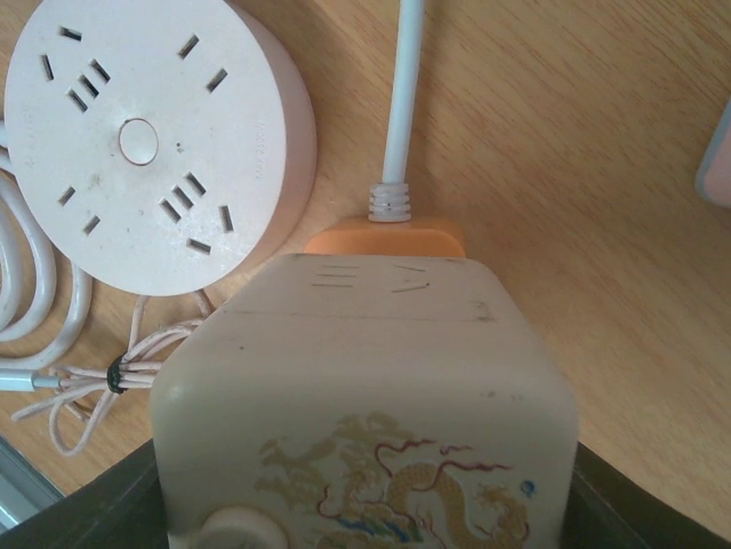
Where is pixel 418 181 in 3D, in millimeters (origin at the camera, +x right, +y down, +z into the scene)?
(19, -30, 152)

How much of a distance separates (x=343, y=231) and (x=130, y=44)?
0.279 feet

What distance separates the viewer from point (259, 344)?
64 mm

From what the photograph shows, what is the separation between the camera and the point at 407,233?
0.127 metres

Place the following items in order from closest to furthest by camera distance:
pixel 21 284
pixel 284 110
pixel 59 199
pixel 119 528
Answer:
pixel 119 528 → pixel 284 110 → pixel 59 199 → pixel 21 284

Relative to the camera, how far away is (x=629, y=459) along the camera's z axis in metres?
0.159

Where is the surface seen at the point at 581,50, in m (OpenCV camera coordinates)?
(0.066, -0.066, 0.134)

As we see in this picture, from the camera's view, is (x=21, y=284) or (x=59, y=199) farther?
(x=21, y=284)

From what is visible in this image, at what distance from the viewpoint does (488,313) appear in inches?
2.97

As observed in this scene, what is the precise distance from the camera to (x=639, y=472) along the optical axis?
0.523ft

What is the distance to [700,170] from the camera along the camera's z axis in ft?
0.422

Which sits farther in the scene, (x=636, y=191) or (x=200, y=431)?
(x=636, y=191)

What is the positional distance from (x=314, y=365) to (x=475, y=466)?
0.082 ft

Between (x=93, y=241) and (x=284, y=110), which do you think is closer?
(x=284, y=110)

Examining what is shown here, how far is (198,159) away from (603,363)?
0.490 ft

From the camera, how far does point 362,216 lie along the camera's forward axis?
0.159 metres

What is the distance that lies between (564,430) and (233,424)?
0.044 meters

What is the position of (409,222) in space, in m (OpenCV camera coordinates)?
(0.015, -0.015, 0.140)

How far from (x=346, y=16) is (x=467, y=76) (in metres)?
0.044

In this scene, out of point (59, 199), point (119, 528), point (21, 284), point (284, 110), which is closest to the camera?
point (119, 528)

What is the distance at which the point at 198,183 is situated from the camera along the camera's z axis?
138mm

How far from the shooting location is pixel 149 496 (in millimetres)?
63
